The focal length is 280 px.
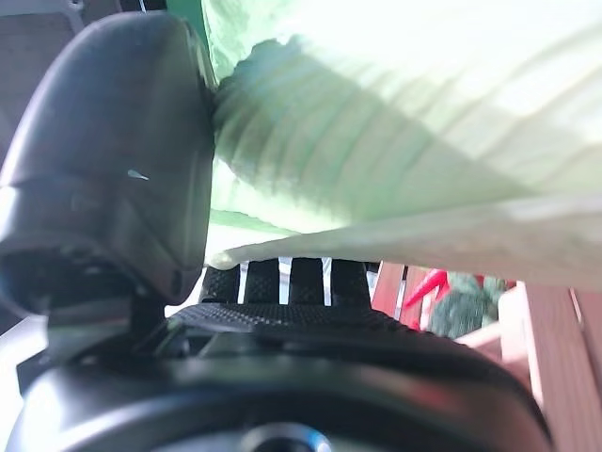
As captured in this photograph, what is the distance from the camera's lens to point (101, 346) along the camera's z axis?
52 mm

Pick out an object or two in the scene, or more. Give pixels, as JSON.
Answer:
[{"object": "leaf", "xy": [396, 141]}]
